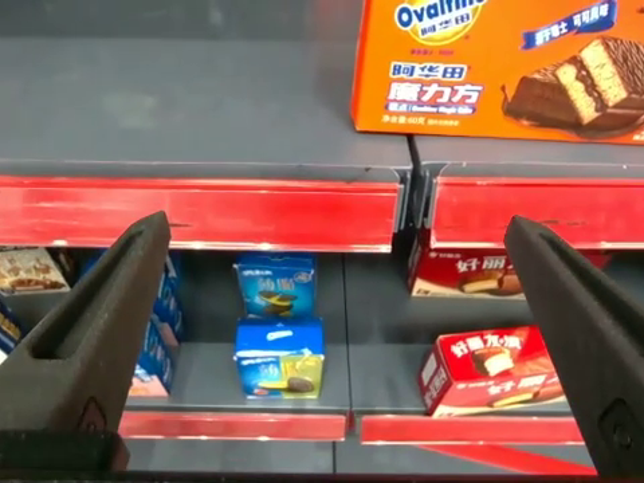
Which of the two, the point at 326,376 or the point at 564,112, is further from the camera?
the point at 326,376

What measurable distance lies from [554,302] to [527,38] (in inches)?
6.41

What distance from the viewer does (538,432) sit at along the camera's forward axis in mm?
568

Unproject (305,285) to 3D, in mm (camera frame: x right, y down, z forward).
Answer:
(-22, 56, 565)

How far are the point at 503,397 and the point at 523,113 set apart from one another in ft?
1.322

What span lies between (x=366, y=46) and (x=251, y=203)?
3.92 inches

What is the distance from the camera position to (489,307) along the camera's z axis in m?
0.655

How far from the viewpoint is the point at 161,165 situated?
9.19 inches

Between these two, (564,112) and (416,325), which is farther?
(416,325)

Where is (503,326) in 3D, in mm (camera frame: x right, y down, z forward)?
(262, 123, 638)

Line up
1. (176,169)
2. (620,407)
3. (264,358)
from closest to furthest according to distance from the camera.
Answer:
(620,407)
(176,169)
(264,358)

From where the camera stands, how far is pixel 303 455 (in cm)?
61.5

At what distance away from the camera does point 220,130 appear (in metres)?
0.251

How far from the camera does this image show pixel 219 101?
26.9 centimetres

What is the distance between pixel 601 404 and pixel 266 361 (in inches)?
17.02

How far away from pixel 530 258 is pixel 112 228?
0.217 metres

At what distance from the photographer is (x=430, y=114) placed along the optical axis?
0.794ft

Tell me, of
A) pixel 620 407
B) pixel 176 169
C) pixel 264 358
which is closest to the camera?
pixel 620 407

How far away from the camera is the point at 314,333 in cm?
49.1

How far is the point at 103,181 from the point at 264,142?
0.091 meters

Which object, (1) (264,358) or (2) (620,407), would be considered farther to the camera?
(1) (264,358)

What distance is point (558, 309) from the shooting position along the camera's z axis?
0.326 ft

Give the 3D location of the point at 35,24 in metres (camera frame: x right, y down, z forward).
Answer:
(-0.221, -0.167, 0.327)
